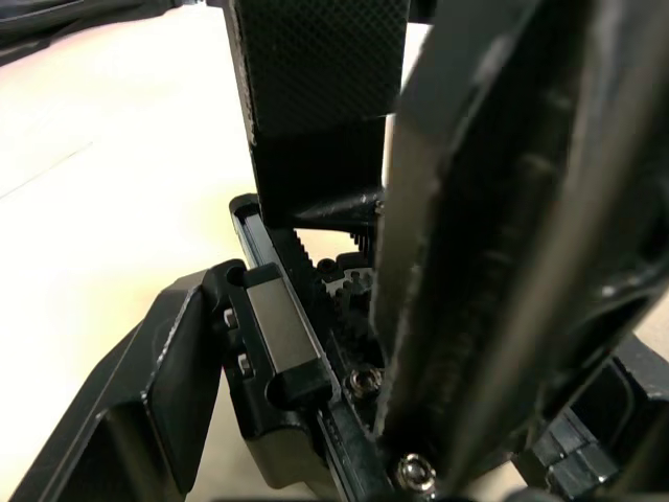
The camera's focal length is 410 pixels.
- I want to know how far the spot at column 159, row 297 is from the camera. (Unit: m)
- 0.075 meters
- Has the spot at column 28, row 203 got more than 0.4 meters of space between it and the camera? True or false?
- False
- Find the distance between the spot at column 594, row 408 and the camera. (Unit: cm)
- 6.4 centimeters
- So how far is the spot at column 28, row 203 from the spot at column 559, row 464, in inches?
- 9.8 inches
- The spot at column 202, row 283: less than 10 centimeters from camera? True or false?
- True
